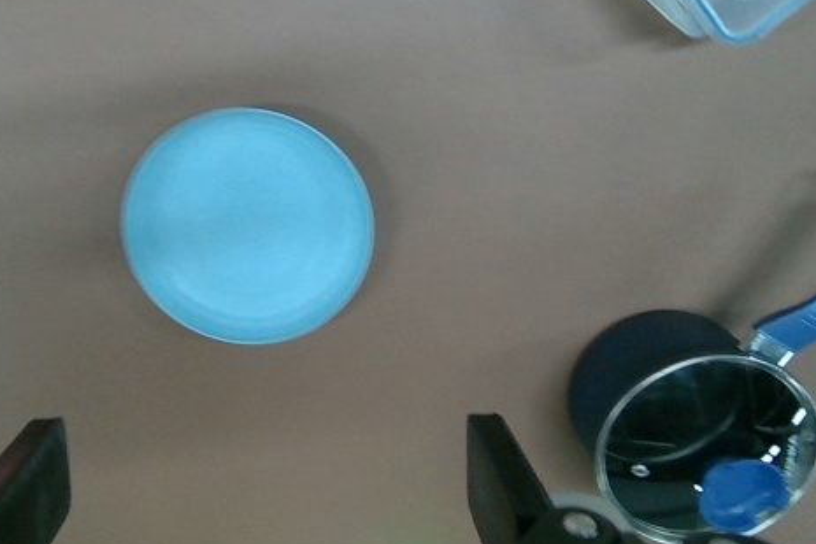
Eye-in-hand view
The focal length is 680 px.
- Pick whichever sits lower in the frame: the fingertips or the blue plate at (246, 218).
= the fingertips
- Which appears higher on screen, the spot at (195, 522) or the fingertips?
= the fingertips
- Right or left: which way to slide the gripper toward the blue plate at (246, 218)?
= left
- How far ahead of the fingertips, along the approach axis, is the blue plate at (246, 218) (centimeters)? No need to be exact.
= 40
